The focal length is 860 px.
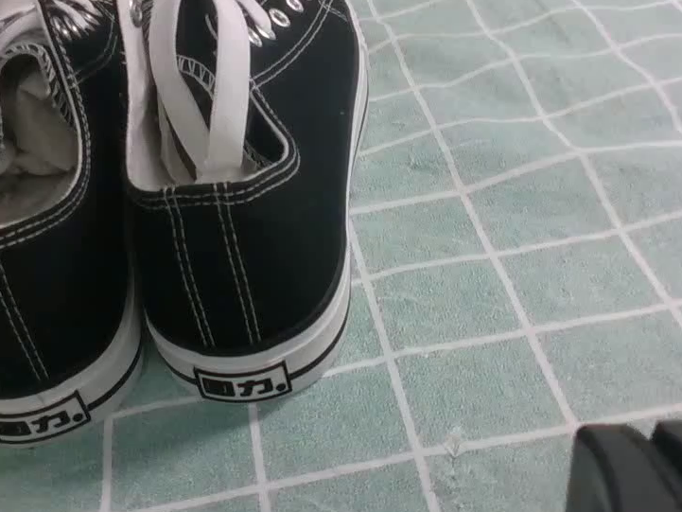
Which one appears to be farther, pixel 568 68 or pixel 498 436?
pixel 568 68

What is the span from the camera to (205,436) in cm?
27.2

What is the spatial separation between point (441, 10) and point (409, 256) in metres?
0.195

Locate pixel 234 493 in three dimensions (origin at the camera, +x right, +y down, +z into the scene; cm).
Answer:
(-3.2, 7.2, 25.6)

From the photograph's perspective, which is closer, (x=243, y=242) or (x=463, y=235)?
(x=243, y=242)

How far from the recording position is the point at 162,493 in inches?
10.11

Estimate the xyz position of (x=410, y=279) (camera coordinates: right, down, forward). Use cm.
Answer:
(2.5, 0.9, 32.0)

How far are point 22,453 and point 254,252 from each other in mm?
104

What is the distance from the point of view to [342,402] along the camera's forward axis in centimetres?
27.9

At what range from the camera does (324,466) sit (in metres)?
0.262

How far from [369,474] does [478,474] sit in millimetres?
32

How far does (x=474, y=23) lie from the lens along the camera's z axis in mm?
459

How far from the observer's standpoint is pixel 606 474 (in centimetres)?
10.6

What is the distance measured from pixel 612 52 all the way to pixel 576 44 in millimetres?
18

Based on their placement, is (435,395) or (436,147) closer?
(435,395)

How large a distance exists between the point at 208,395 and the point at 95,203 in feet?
0.243

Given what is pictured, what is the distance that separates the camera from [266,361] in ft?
0.896

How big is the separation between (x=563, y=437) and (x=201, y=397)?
0.116 m

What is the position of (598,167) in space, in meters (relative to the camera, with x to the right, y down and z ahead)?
(0.106, -0.037, 0.365)

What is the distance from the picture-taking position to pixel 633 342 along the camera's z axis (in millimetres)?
294

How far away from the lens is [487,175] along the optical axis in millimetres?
364
